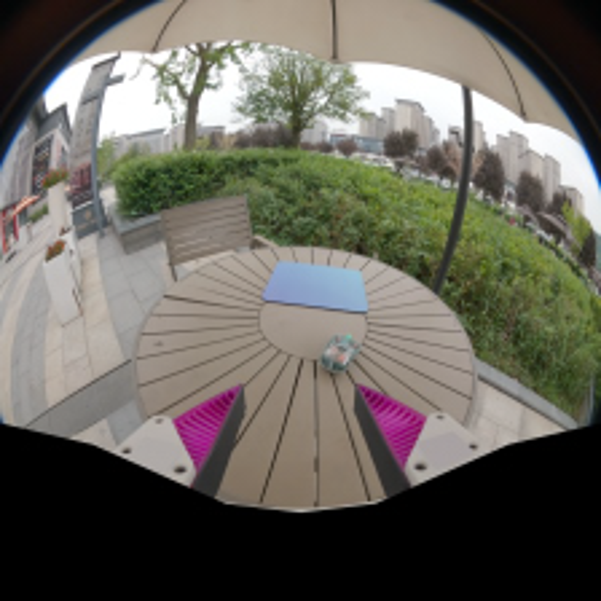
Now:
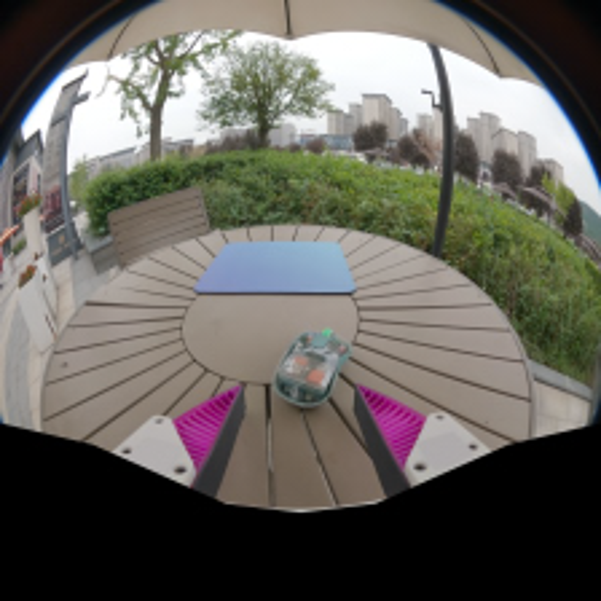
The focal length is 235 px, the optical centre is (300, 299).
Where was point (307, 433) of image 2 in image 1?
[334, 386]
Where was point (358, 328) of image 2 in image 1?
[365, 337]
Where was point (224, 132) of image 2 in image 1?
[257, 126]
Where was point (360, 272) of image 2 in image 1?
[373, 297]
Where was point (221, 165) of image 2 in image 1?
[255, 162]
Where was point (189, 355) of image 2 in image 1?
[266, 341]
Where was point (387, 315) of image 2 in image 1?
[385, 330]
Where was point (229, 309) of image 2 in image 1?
[288, 315]
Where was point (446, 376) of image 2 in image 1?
[413, 370]
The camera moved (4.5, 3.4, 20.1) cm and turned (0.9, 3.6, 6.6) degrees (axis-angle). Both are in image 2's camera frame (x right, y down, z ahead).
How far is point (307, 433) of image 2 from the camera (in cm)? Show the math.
Match in image 1: (334, 386)
Lens distortion: too large to triangulate
Depth by eye ≈ 17.7 cm
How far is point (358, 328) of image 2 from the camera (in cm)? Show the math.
Match in image 1: (365, 337)
Lens distortion: small
Without the rotation = (365, 337) rotated by (-0.9, -3.6, -6.6) degrees = (354, 333)
Disparity in y = 333 - 328 = 5 px, too small to triangulate
Depth by eye ≈ 28.8 cm
